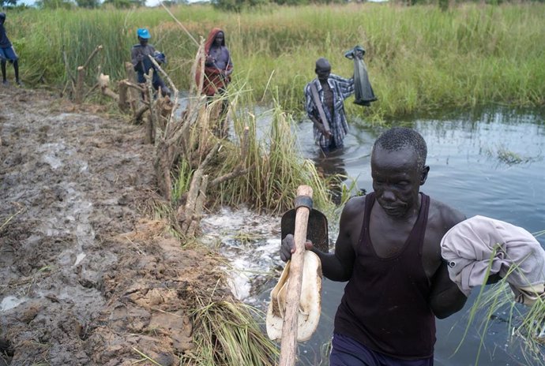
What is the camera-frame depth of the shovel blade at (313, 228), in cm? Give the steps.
Opposite edges: (280, 230), (328, 230)
Physical size across the line of sight ≈ 20.2 cm
Size in pixels = 328 - 280 = 48 px
Focal length ≈ 550 px
Distance from the camera = focal length * physical size / size in pixels = 550 * 20.2 / 48 = 231.5 cm
